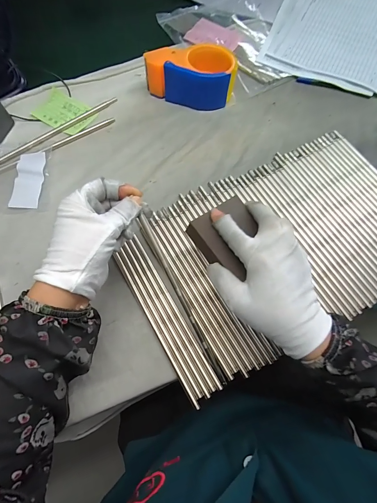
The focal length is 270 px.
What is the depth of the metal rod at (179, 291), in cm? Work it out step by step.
Edges: (140, 218), (222, 383)
Real size ≈ 23.0 cm
Apparent size = √((222 - 140)² + (383 - 218)²) = 184 px
Depth = focal length × real size / apparent size = 270 × 23.0 / 184 = 33.8 cm
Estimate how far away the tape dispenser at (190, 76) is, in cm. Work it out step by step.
Edges: (145, 73), (236, 73)
Real size ≈ 14.7 cm
Apparent size = 236 - 145 = 91 px
Depth = focal length × real size / apparent size = 270 × 14.7 / 91 = 43.6 cm
